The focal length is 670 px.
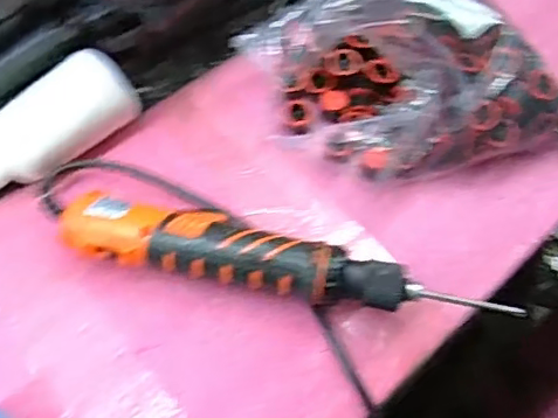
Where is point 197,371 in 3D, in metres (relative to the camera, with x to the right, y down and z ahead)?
(-0.050, 0.101, 0.444)

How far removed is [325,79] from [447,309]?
7.89 inches

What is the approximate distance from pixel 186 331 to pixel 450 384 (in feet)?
1.753

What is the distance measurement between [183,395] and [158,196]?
5.46 inches

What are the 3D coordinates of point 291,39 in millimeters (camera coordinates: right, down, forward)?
(10, -132, 512)

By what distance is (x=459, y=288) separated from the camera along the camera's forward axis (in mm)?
481

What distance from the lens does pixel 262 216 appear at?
1.637 feet

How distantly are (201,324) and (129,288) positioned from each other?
2.21 inches

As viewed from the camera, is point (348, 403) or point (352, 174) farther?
point (352, 174)

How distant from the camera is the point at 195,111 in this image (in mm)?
535

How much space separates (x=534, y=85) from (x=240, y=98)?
0.225 meters

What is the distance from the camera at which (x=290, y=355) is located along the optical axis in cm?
44.8

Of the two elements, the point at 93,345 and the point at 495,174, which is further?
the point at 495,174

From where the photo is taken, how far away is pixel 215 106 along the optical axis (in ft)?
1.749

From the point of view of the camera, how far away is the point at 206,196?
1.687ft

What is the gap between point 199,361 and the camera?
0.446 meters

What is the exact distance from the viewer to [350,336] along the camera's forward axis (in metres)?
0.454

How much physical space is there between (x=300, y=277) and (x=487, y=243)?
15.5 centimetres

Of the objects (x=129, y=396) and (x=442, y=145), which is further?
(x=442, y=145)

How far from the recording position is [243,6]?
1.915 ft

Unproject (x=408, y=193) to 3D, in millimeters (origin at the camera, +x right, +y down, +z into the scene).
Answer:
(101, -12, 516)
